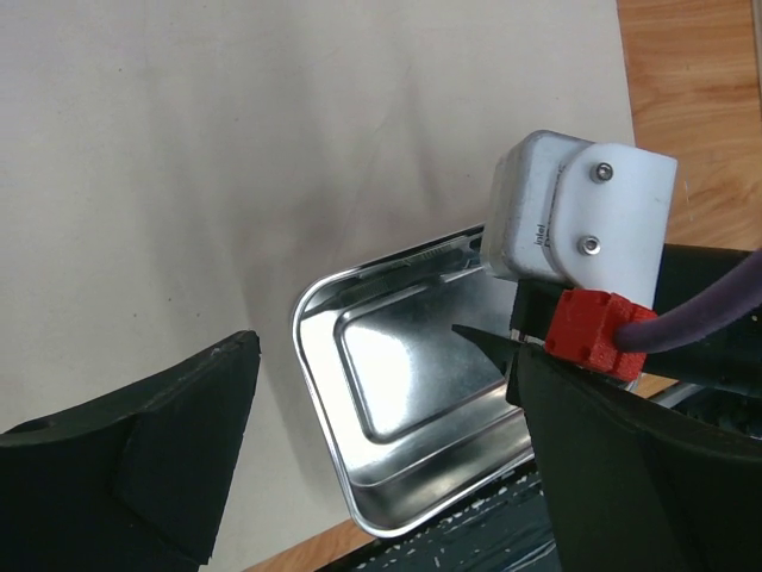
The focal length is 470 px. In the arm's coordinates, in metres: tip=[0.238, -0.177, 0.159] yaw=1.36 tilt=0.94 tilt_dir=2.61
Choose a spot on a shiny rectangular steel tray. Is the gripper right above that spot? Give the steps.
Shiny rectangular steel tray: pixel (422, 428)
Where the gripper would land: (294, 318)
Offset right in the picture ≈ 0.092 m
Offset up in the picture ≈ -0.076 m
Picture right, in the arm's axes = (cos(yaw), sin(yaw)) = (cos(1.36), sin(1.36)) = (0.209, 0.978)
Picture up, in the arm's axes = (-sin(yaw), cos(yaw)) = (-0.978, 0.209)
Move = offset right × picture right + offset up × picture up = 0.092 × (0.209, 0.978) + (-0.076) × (-0.978, 0.209) = (0.094, 0.074) m
Goal = tip + move = (0.238, -0.177) + (0.094, 0.074) = (0.332, -0.103) m
Length of the move = √(0.094² + 0.074²) = 0.120 m
Lined up (within 0.02 m)? 0.120 ≥ 0.02, so no
